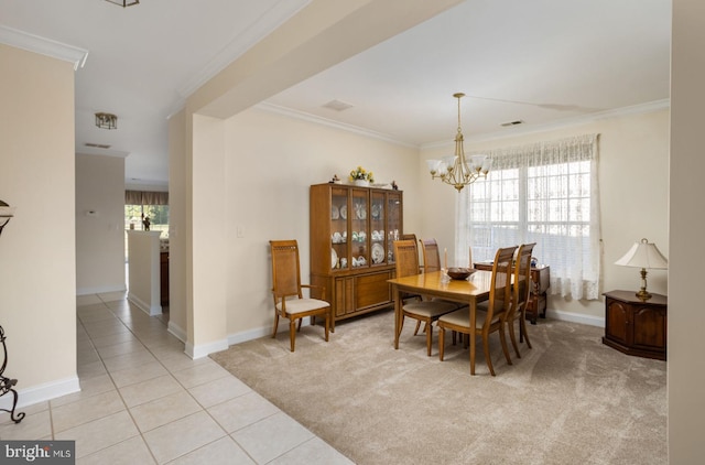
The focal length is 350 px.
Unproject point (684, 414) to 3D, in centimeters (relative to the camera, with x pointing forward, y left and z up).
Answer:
(97, -92, -51)

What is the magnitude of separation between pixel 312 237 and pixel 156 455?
9.34 ft

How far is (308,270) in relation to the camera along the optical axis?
4496 millimetres

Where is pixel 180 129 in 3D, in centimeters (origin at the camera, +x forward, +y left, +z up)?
(385, 190, 114)

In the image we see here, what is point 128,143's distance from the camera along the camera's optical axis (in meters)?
5.66

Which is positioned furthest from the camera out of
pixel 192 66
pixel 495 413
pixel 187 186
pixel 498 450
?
pixel 187 186

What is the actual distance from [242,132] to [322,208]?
125 cm

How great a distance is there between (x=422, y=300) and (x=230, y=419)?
96.0 inches

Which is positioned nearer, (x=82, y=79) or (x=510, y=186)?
(x=82, y=79)

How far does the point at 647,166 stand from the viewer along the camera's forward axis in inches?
157

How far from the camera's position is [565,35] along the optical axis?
248cm

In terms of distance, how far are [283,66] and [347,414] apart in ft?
7.80

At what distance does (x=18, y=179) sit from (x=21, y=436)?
168cm

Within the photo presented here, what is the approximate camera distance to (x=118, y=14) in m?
2.18

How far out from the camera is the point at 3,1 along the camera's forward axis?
204 centimetres

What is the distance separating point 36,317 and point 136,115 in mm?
2610

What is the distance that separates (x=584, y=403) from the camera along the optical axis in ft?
8.20

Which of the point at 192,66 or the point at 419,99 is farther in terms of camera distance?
the point at 419,99

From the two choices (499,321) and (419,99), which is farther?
(419,99)

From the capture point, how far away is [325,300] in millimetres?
4180

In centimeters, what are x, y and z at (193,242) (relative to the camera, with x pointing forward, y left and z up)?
(337, 154, -10)

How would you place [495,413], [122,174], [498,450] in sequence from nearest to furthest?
[498,450] < [495,413] < [122,174]

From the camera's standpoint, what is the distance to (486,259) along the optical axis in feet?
17.3
